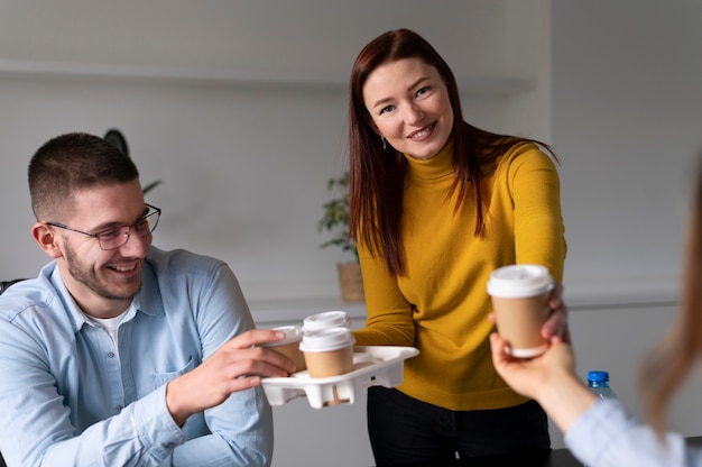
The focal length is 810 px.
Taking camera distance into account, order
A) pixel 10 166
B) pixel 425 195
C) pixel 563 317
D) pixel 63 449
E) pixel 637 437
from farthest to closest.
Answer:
pixel 10 166 > pixel 425 195 > pixel 63 449 > pixel 563 317 > pixel 637 437

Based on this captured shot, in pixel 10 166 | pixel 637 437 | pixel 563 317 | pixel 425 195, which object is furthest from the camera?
pixel 10 166

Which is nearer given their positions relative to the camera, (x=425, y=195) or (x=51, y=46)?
(x=425, y=195)

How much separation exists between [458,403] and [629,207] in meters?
2.09

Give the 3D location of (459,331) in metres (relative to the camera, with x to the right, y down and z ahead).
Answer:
(0.23, 0.21, 1.71)

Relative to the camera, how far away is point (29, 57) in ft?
10.3

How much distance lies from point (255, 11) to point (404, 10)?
0.65 m

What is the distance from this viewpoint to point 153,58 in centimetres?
327

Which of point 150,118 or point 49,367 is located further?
point 150,118

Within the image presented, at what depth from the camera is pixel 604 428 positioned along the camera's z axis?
34.8 inches

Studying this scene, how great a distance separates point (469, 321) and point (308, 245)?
5.96ft

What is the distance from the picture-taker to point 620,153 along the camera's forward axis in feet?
11.4

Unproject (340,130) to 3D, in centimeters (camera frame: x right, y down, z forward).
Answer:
(-5, -44, 346)

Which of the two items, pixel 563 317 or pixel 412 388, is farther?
pixel 412 388

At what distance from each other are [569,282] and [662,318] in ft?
1.32

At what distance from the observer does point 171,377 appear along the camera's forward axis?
5.24 feet

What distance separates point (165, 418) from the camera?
1.31 meters

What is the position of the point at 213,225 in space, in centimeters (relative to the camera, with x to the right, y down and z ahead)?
(-57, -3, 334)

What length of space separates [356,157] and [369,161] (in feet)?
0.10

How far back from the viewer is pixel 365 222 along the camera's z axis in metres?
1.75

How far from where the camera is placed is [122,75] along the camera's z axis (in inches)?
119

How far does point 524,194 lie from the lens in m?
1.51

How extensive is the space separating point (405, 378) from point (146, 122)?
1.92 metres
